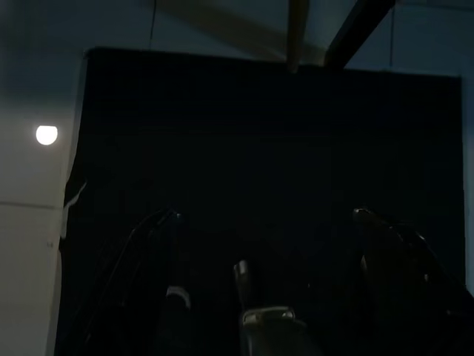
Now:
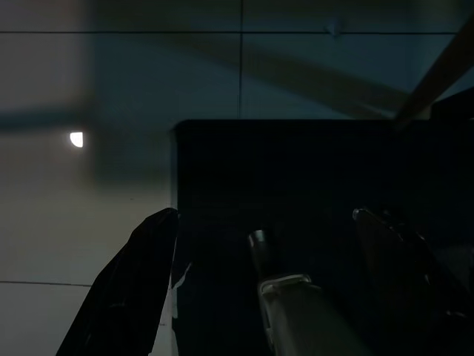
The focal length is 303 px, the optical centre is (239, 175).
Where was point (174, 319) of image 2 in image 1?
[62, 239]
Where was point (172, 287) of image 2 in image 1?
[65, 205]
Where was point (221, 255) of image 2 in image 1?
[117, 176]
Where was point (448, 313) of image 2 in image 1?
on the gripper
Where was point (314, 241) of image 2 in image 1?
[208, 168]
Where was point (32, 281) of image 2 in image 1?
out of view
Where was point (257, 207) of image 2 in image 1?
[157, 132]
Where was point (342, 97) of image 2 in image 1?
[246, 39]
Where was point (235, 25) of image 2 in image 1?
out of view
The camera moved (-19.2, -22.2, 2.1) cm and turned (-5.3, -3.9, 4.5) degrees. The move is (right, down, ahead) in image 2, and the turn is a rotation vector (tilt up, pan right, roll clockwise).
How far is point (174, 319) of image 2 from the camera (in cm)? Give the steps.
Same point in image 1: (62, 239)
Lens distortion: small
Without the rotation = (62, 239) rotated by (5.3, 3.9, -4.5) degrees = (95, 221)
Parallax in y = 221 - 319 = -98 px
Pixels from centre = 221 - 175 = 46 px
Depth = (focal length * move down - pixels from centre * move ahead) / parallax = (303 * (-22.2) - 46 * 2.1) / (-98) = (-6726.6 - 96.6) / (-98) = -6823.2 / (-98) = 69.6 cm
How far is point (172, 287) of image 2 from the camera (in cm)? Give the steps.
Same point in image 1: (65, 205)
Lens distortion: small
Without the rotation = (65, 205) rotated by (5.3, 3.9, -4.5) degrees = (94, 189)
Parallax in y = 189 - 287 = -98 px
Pixels from centre = 189 - 175 = 14 px
Depth = (focal length * move down - pixels from centre * move ahead) / parallax = (303 * (-22.2) - 14 * 2.1) / (-98) = (-6726.6 - 29.4) / (-98) = -6756 / (-98) = 68.9 cm
